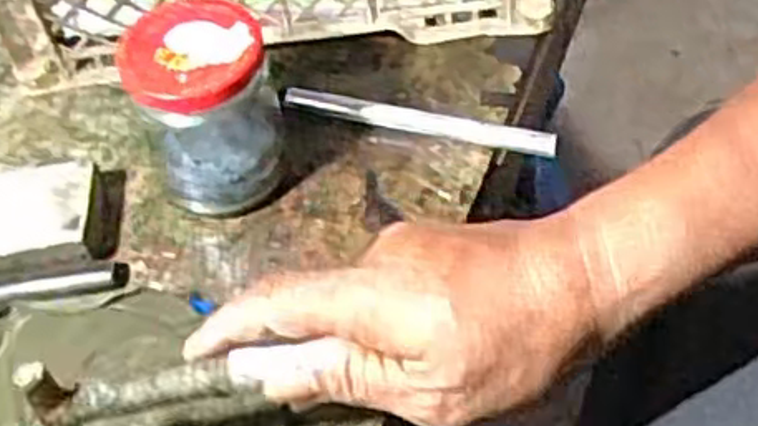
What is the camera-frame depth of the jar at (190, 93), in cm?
48.7
